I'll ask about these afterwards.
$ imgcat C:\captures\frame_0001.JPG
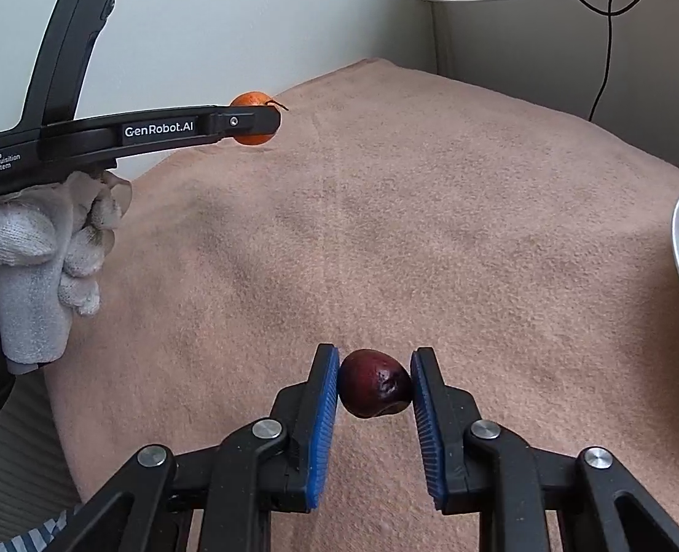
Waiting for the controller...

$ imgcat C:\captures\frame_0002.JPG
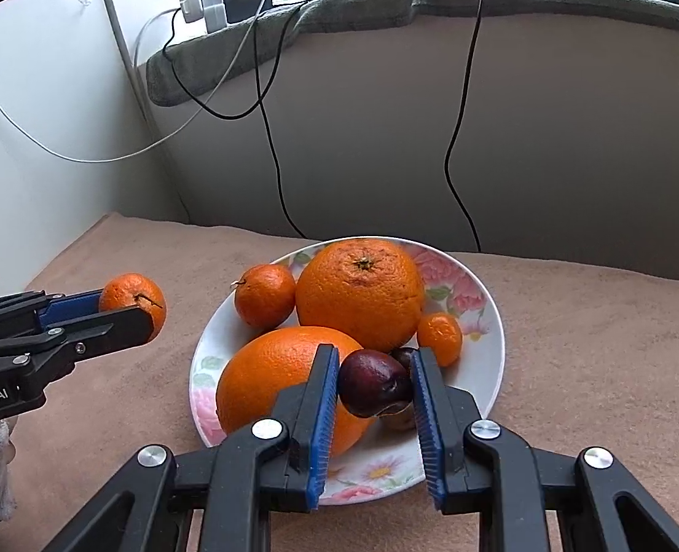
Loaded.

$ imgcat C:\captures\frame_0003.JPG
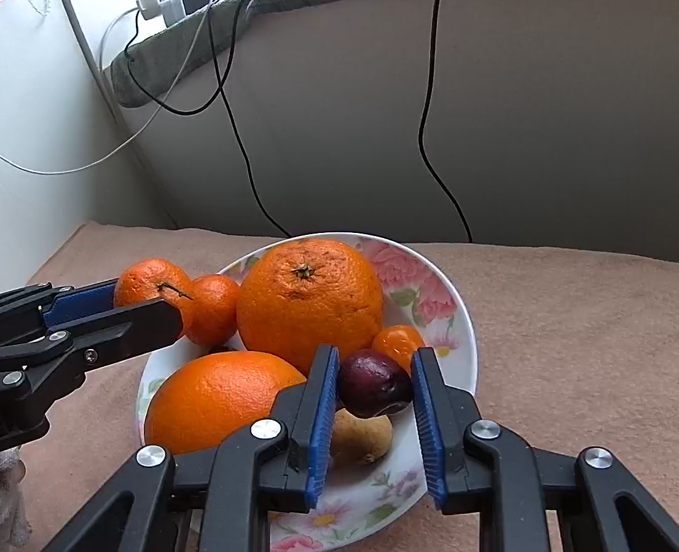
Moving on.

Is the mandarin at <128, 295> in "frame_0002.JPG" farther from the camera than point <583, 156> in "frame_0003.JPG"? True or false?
false
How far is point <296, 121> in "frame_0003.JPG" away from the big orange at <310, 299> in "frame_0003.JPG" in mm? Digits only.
272
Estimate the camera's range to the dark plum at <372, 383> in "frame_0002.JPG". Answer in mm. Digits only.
109
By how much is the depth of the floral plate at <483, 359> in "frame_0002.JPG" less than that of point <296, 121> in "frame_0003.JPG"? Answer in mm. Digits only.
192
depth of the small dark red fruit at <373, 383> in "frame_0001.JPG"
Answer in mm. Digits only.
109
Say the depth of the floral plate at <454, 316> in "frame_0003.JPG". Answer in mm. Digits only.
164
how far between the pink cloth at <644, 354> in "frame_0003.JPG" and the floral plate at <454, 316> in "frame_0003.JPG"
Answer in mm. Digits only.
105
